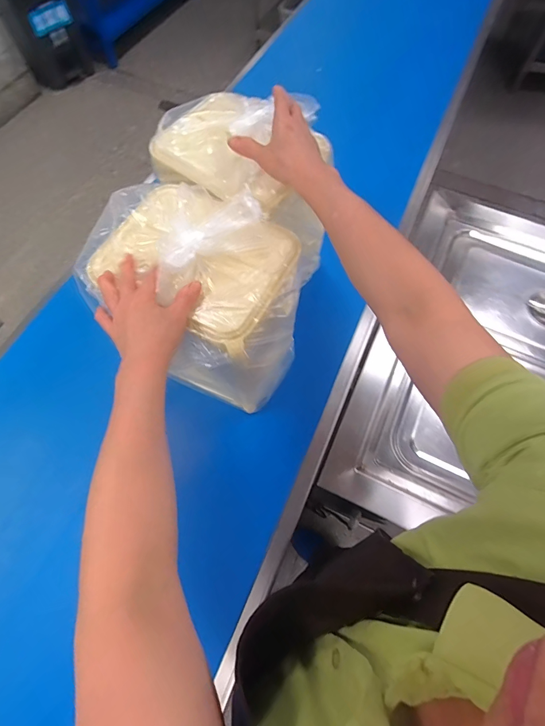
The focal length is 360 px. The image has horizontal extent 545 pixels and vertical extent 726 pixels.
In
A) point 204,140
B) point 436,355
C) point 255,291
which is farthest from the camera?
point 204,140

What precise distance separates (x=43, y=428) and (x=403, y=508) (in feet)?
2.386

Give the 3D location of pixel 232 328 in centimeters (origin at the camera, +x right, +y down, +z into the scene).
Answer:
(-4.6, -4.0, 41.2)

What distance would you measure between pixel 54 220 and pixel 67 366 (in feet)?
5.267

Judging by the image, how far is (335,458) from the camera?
629mm

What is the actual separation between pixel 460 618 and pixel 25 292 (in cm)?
213.0

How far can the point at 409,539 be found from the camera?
30.3 centimetres

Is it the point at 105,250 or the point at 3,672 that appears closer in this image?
the point at 105,250

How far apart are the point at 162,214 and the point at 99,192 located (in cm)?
185.8

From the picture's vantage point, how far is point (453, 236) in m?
0.872

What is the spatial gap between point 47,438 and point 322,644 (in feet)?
2.335

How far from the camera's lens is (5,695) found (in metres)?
0.577

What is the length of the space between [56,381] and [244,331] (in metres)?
0.577

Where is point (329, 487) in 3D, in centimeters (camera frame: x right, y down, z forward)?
(9.6, 21.1, 60.5)

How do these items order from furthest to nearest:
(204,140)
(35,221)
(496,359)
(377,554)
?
1. (35,221)
2. (204,140)
3. (377,554)
4. (496,359)

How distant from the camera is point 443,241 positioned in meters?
0.889

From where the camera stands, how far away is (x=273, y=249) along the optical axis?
0.449m

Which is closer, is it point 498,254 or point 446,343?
point 446,343

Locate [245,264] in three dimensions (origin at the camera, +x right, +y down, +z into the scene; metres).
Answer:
(-0.034, -0.123, 0.444)

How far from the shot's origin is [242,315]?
0.424 metres

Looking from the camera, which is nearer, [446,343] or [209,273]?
[446,343]

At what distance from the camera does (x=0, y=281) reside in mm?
1796

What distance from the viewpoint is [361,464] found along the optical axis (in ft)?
2.065
